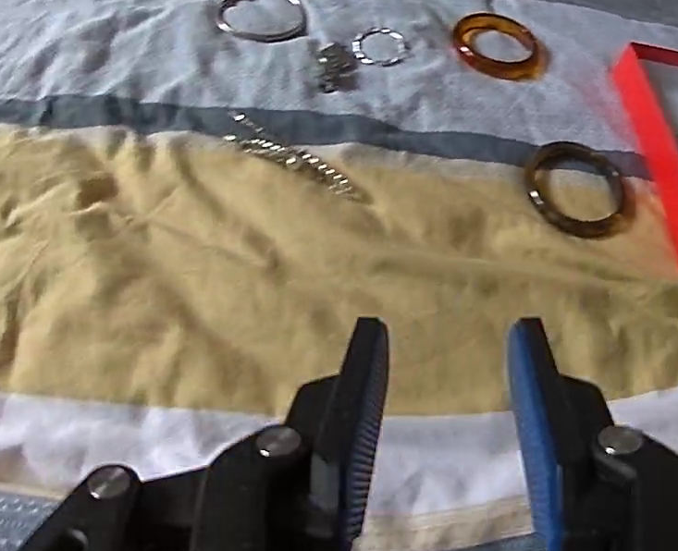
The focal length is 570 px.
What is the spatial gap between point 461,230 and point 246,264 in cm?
12.7

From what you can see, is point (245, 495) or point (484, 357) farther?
point (484, 357)

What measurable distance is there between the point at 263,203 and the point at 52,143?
14.4cm

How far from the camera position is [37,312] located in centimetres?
27.0

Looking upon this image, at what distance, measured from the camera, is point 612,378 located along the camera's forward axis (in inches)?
11.64

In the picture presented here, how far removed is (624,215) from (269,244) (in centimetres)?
23.5

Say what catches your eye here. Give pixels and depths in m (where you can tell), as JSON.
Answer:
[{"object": "dark amber bangle", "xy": [575, 189]}, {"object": "small beaded ring", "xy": [381, 46]}, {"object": "silver charm", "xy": [335, 69], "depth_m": 0.382}, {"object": "red box", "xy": [654, 128], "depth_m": 0.362}, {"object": "chain", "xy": [296, 155]}, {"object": "silver bangle", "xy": [261, 14]}]

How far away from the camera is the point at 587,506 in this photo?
7.0 cm

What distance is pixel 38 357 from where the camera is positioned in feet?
0.858

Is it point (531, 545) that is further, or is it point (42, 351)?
point (42, 351)

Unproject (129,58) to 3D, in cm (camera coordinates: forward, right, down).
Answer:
(35.8, -15.3, -14.3)

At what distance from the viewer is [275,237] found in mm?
307

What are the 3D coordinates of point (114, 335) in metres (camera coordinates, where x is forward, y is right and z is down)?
(0.269, -0.113, 0.032)

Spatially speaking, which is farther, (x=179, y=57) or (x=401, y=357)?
(x=179, y=57)

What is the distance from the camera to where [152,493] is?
79mm

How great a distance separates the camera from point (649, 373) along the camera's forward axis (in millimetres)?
298

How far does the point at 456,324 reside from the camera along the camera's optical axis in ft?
0.958

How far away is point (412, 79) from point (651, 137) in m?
0.186
